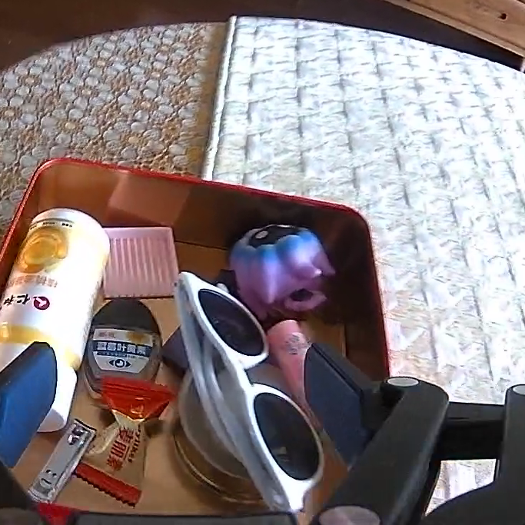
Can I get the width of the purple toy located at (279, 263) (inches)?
1.9 inches

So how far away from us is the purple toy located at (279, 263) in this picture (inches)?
11.3 inches

